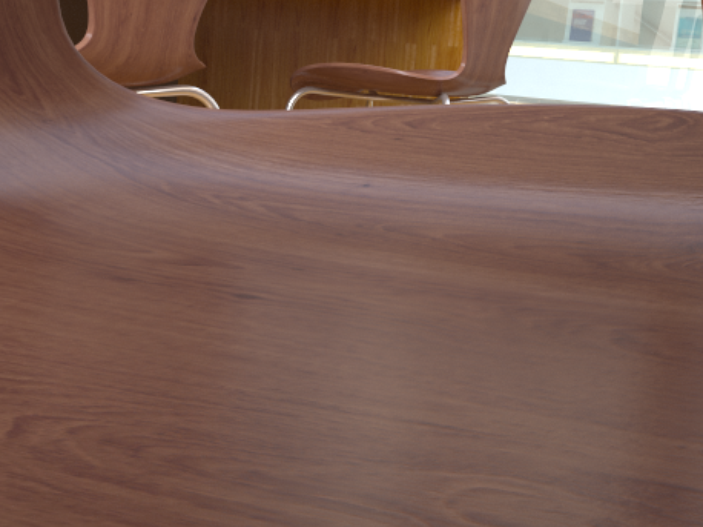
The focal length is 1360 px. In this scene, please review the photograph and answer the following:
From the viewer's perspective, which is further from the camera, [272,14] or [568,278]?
[272,14]

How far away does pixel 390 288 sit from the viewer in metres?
0.27

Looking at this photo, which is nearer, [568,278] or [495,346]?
[495,346]

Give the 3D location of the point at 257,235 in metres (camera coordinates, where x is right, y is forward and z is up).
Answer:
(-0.02, 0.31, 0.01)

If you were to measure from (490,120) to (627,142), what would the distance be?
0.04m

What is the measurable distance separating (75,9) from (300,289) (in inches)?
107

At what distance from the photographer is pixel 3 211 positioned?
292 millimetres

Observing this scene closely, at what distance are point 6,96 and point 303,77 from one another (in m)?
2.00

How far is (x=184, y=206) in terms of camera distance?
33 centimetres

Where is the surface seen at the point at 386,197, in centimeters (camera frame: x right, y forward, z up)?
(1, 36, 2)

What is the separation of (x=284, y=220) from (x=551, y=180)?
0.08 meters

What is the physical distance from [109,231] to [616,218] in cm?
13

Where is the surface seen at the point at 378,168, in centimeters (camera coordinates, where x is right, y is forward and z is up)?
(1, 38, 3)

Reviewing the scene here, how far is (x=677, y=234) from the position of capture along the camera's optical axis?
0.33 metres

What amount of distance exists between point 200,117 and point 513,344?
0.62 ft

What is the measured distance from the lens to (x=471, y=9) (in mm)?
2194

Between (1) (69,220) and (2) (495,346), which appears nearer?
(2) (495,346)

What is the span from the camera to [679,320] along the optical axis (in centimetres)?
25

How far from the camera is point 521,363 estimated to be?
21cm

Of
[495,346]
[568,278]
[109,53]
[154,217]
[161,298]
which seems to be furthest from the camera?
[109,53]

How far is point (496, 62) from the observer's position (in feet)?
7.69

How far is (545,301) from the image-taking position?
263 mm

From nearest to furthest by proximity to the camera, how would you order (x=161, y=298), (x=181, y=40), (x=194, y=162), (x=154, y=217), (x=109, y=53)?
(x=161, y=298), (x=154, y=217), (x=194, y=162), (x=109, y=53), (x=181, y=40)
